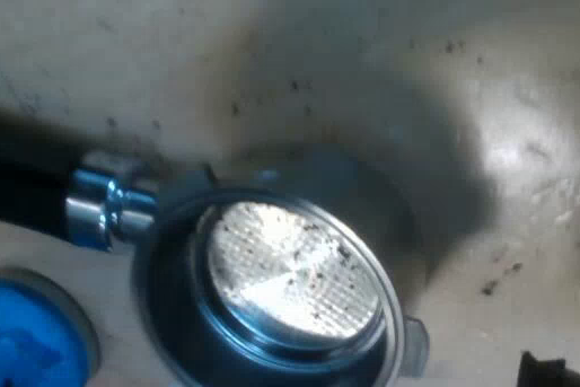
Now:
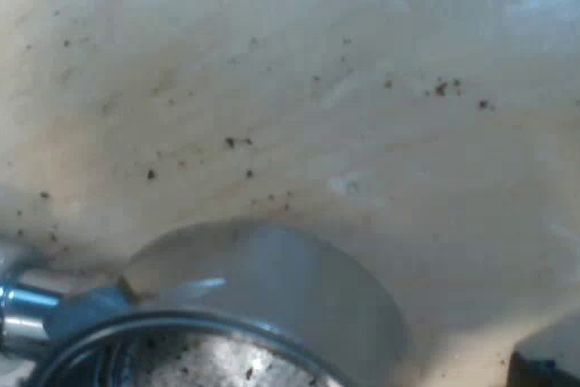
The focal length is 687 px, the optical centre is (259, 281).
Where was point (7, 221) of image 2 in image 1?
[126, 145]
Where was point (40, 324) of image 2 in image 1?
[148, 217]
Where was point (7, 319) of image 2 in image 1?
[125, 212]
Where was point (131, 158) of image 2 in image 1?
[221, 96]
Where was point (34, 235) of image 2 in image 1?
[146, 155]
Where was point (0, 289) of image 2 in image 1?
[120, 190]
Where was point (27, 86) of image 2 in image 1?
[149, 40]
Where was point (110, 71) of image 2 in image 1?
[209, 29]
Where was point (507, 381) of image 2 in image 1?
[496, 278]
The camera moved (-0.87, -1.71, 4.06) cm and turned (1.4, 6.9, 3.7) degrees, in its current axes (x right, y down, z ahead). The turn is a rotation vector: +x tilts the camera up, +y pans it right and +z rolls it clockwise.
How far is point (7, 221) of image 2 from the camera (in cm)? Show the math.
Match in image 1: (126, 145)
Lens distortion: small
With the camera's turn undone = (126, 145) rotated by (-1.4, -6.9, -3.7) degrees = (30, 170)
Disparity in y = 170 - 221 = -51 px
Pixels from centre = 170 - 281 = -111 px
Depth = (focal length * move down - pixels from centre * move ahead) / disparity = (687 * (-1.71) - (-111) * 4.06) / (-51) = (-1174.77 - (-450.66)) / (-51) = -724.11 / (-51) = 14.2 cm
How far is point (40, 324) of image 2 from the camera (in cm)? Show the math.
Match in image 1: (148, 217)
Lens distortion: small
With the camera's turn undone = (148, 217) rotated by (-1.4, -6.9, -3.7) degrees = (58, 243)
Disparity in y = 243 - 324 = -81 px
Pixels from centre = 243 - 281 = -38 px
Depth = (focal length * move down - pixels from centre * move ahead) / disparity = (687 * (-1.71) - (-38) * 4.06) / (-81) = (-1174.77 - (-154.28)) / (-81) = -1020.49 / (-81) = 12.6 cm
